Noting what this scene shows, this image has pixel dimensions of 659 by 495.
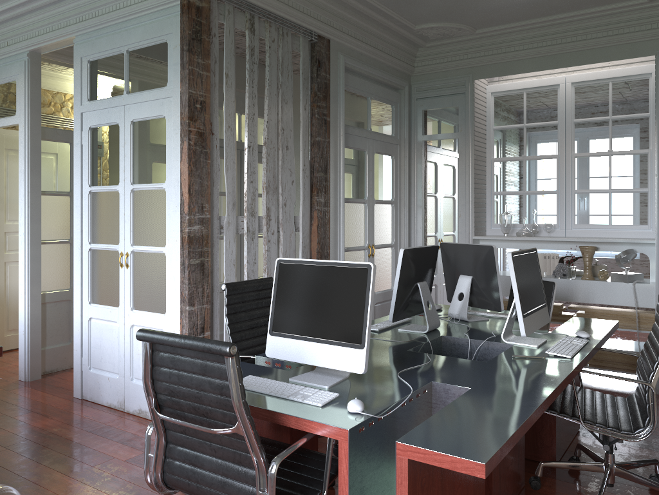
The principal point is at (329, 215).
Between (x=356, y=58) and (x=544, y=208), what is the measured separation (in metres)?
2.22

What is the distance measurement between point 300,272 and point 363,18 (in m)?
2.92

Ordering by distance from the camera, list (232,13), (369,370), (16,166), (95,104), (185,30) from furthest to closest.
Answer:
(16,166)
(95,104)
(232,13)
(185,30)
(369,370)

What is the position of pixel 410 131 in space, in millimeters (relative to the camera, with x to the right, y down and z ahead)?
(802, -831, 5660)

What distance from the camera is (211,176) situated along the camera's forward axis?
3.49 metres

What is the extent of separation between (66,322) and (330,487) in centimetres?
333

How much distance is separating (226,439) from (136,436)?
2121 mm

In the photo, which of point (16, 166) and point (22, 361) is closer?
point (22, 361)

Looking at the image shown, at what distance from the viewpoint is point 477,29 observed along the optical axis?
16.1 ft

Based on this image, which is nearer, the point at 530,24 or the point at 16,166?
the point at 530,24

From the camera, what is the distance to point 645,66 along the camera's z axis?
15.8 feet

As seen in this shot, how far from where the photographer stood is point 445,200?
6.54 m

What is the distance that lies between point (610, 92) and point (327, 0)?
2.64m

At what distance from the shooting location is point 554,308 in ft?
16.1

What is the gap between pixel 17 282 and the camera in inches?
234

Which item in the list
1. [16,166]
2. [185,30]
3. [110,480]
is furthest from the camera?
[16,166]

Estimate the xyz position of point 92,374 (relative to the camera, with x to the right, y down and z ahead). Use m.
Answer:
(-1.77, 1.19, 4.27)

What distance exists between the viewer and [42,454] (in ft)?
10.9

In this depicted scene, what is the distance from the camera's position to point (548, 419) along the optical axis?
10.5 ft

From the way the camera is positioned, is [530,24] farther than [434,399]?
Yes

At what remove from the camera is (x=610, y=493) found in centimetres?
287

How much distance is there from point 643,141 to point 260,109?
12.1 ft

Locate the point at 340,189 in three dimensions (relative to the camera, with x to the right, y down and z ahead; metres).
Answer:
(0.09, -0.21, 4.59)
